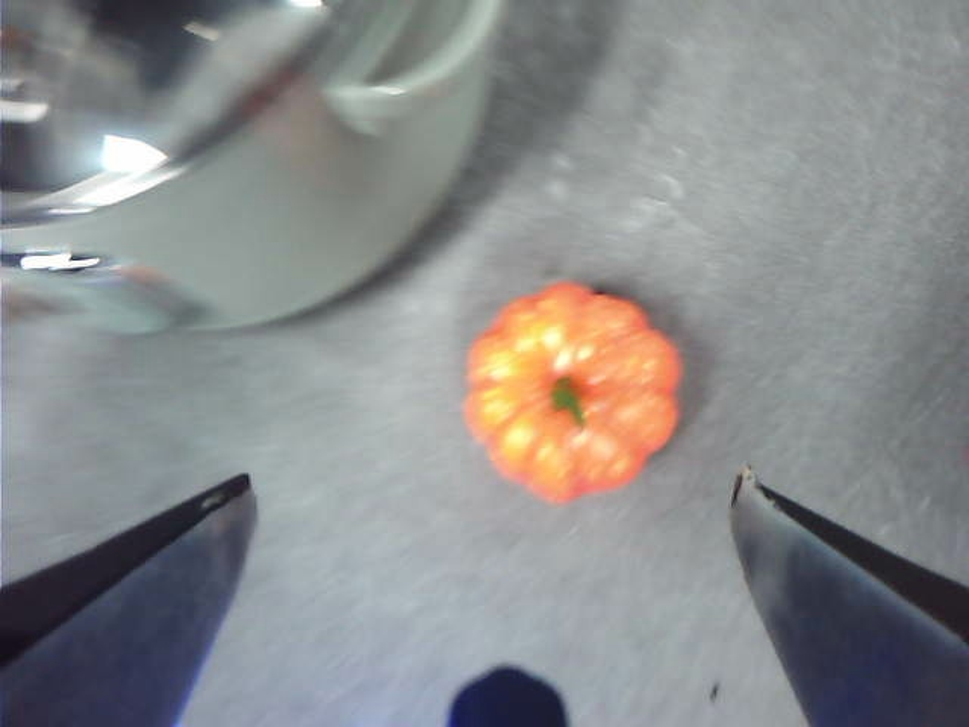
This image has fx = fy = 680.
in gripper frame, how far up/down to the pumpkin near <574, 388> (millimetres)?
Shift 27 mm down.
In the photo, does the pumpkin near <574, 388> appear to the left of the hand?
nope
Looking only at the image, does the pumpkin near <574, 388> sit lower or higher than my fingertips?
In the image, the pumpkin near <574, 388> appears higher than the fingertips.
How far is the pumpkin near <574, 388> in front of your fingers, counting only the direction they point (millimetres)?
114 mm more.
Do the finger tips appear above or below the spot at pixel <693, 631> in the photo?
In the photo, the finger tips are above the spot at pixel <693, 631>.
